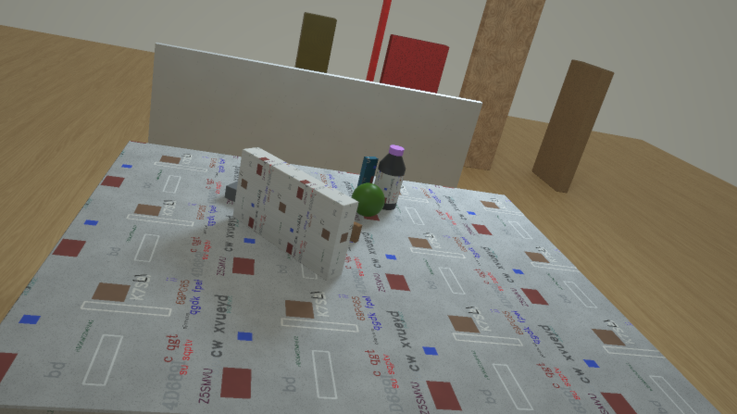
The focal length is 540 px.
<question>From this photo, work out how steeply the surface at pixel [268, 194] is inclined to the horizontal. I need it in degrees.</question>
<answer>roughly 90°</answer>
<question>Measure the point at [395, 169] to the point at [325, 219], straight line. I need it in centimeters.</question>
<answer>roughly 32.9 centimeters</answer>
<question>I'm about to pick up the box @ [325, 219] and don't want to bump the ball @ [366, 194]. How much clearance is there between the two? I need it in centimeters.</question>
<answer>roughly 18.0 centimeters</answer>
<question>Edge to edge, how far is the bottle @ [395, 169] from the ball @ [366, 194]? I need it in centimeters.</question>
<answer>roughly 2.3 centimeters</answer>
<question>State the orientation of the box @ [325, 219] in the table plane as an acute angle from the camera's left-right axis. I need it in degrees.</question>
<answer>roughly 40°</answer>
